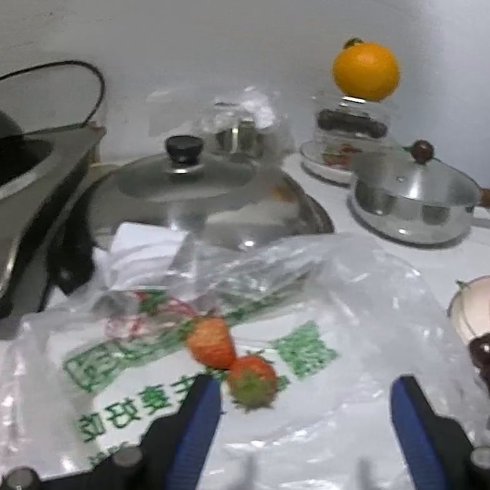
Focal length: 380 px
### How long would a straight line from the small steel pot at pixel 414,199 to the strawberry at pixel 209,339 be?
approx 25.3 centimetres

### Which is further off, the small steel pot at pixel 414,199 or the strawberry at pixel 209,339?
The small steel pot is deeper.

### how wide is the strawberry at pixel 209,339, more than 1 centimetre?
yes

